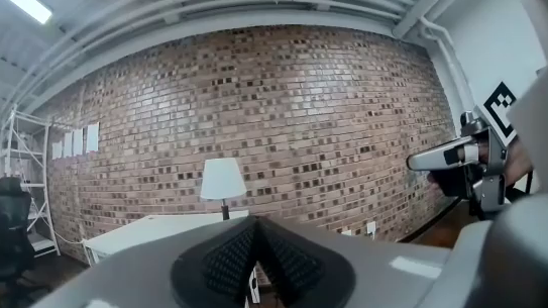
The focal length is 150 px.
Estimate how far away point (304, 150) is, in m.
1.118
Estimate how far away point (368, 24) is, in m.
1.382
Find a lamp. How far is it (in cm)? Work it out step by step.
Position in the image: (222, 183)
Edge pixels: (202, 185), (245, 191)
Size in pixels = √((245 − 202)² + (191 − 185)²) = 43 px
True size ≈ 19.1 cm
Distance = focal length × true size / size in pixels = 150 × 19.1 / 43 = 66.6 cm
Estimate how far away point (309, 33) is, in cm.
130.2
